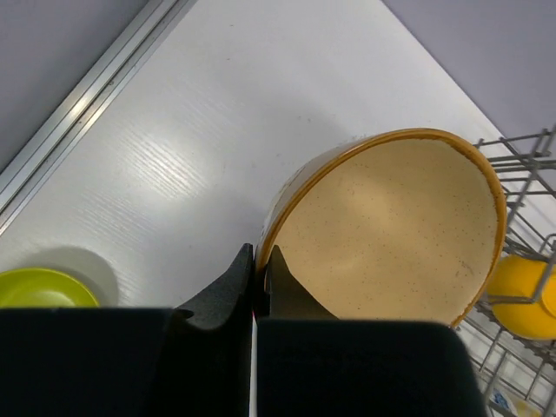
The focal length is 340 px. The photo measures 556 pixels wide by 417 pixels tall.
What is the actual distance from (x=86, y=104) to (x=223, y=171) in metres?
0.152

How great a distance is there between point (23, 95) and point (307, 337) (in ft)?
1.170

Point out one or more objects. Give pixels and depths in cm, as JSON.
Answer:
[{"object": "tan bowl", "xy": [400, 225], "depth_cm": 17.1}, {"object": "lime green bowl", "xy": [42, 287], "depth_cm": 31.5}]

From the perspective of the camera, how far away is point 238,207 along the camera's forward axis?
385 mm

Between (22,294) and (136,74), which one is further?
(136,74)

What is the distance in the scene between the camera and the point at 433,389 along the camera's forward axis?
2.9cm

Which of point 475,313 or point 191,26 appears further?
point 475,313

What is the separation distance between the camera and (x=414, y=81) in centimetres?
45.5

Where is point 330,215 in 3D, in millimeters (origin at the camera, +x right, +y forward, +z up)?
(27, 170, -3)

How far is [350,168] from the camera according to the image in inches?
6.04

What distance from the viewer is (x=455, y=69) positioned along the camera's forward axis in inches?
18.04

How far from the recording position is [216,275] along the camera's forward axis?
0.379 m

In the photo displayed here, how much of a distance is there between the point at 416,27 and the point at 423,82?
0.232 ft

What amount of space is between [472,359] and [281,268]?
0.491 metres

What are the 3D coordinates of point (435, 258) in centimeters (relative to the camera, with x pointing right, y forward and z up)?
(8.0, 16.9, -2.4)

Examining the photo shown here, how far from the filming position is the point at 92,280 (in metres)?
0.337

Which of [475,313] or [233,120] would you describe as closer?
[233,120]

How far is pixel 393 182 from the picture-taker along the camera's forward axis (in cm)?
15.8
